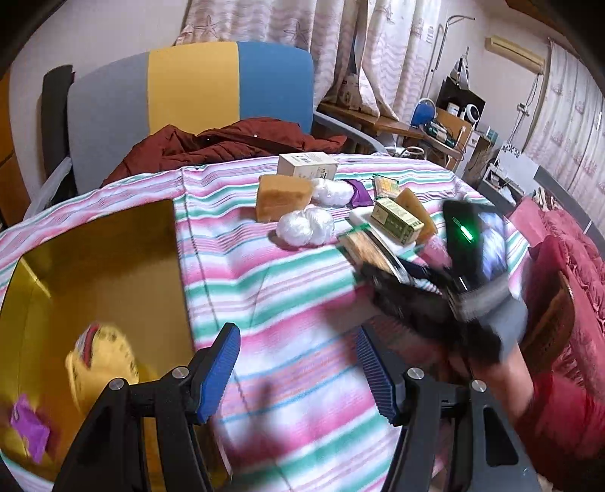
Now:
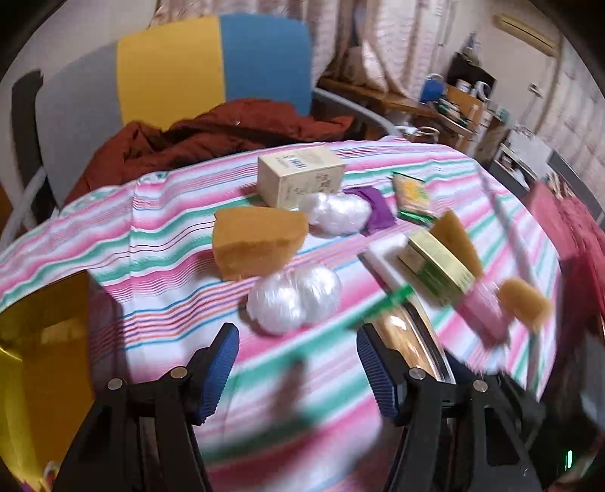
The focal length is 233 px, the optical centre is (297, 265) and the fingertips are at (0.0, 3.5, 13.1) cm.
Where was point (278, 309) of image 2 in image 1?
[296, 228]
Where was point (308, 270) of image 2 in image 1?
[314, 209]
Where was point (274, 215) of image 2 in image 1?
[294, 179]
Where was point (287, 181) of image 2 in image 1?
[298, 170]
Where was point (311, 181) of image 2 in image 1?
[314, 172]
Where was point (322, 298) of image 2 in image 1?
[323, 225]
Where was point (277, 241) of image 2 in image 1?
[296, 193]
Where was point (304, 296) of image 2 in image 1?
[312, 222]
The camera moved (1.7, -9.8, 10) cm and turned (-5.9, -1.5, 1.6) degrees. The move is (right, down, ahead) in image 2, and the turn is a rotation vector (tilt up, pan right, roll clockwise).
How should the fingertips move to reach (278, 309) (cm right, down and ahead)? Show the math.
In image 1: (296, 228)
Lens distortion: small
Corrected for the turn = (296, 228) rotated by (5.9, 1.5, -1.6) degrees = (301, 203)
Parallax in y = 203 − 309 = -106 px
Pixels from centre = 203 − 265 = -62 px
Depth = (focal length × move down − pixels from centre × move ahead) / parallax = (233 × (-9.8) − (-62) × 10) / (-106) = (-2283.4 − (-620)) / (-106) = -1663.4 / (-106) = 15.7 cm
Right of the camera = (x − centre x) × depth / focal length = (278 − 297) × 15.7 / 233 = -1.3 cm
Down from the camera = (y − centre y) × depth / focal length = (309 − 265) × 15.7 / 233 = 3.0 cm
From the fingertips = (right, down, depth) − fingertips = (-1.3, 3.0, 15.7) − (0.0, 3.5, 13.1) = (-1.3, -0.5, 2.6) cm
If I closed now, would that point be between the fingertips? no
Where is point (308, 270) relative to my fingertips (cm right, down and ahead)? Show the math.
In image 1: (314, 209)
Lens distortion: small
Corrected for the turn = (314, 209) rotated by (5.9, 1.5, -1.6) degrees = (319, 182)
Parallax in y = 182 − 270 = -88 px
Pixels from centre = 182 − 265 = -83 px
Depth = (focal length × move down − pixels from centre × move ahead) / parallax = (233 × (-9.8) − (-83) × 10) / (-88) = (-2283.4 − (-830)) / (-88) = -1453.4 / (-88) = 16.5 cm
Right of the camera = (x − centre x) × depth / focal length = (308 − 297) × 16.5 / 233 = 0.8 cm
Down from the camera = (y − centre y) × depth / focal length = (270 − 265) × 16.5 / 233 = 0.4 cm
From the fingertips = (right, down, depth) − fingertips = (0.8, 0.4, 16.5) − (0.0, 3.5, 13.1) = (0.8, -3.1, 3.4) cm
If I closed now, would that point be between the fingertips? no
